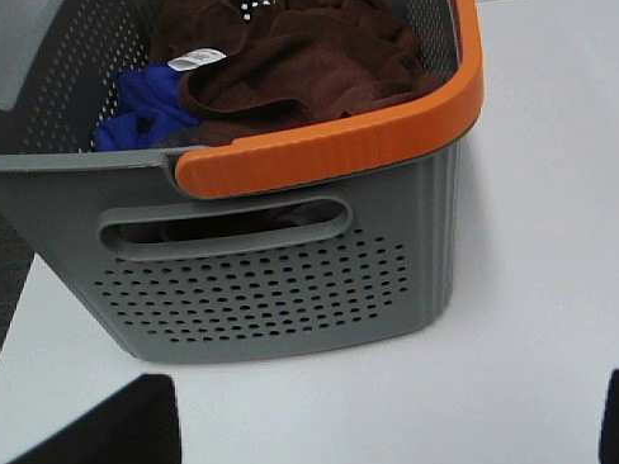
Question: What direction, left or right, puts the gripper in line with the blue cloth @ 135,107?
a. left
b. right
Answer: a.

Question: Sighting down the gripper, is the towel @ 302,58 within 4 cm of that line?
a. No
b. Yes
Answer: a.

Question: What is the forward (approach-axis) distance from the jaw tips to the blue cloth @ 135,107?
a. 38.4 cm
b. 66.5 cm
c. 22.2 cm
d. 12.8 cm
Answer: a.

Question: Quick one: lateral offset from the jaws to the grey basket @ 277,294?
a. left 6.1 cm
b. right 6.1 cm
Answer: a.

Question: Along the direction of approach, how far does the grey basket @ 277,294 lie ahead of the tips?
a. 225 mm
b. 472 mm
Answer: a.

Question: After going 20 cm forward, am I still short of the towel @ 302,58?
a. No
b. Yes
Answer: b.

